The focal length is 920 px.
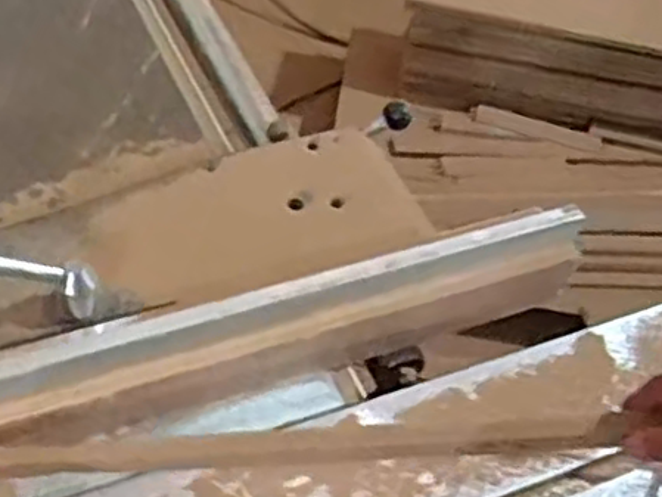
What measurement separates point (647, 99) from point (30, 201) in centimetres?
152.1

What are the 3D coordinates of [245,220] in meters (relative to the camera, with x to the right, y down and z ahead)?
(-0.071, -0.023, 0.767)

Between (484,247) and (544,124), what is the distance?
1354mm

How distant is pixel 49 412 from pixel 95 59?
467 mm

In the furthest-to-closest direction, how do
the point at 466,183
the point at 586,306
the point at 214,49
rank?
the point at 466,183, the point at 586,306, the point at 214,49

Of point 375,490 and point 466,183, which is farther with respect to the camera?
point 466,183

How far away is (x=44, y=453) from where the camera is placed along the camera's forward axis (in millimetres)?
590

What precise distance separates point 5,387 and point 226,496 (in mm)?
175

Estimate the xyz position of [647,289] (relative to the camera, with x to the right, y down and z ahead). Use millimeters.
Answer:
(607, 80, 1792)

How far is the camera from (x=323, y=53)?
233.8cm

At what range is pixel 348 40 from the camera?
2.323 meters

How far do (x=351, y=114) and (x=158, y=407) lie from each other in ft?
5.327

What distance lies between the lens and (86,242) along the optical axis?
72.3 cm

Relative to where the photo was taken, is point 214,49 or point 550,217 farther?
point 214,49

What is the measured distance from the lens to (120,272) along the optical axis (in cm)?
71.6

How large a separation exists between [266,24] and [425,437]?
6.217ft

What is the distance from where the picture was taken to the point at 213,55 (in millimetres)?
1045

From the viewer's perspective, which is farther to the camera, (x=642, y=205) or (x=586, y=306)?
(x=642, y=205)

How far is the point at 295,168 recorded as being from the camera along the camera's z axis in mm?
819

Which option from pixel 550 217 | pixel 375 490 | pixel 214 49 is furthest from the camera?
pixel 214 49

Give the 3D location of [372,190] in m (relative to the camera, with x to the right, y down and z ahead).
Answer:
(0.036, -0.050, 0.819)

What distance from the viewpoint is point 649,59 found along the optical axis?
194.5 cm

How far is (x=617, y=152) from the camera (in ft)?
6.609
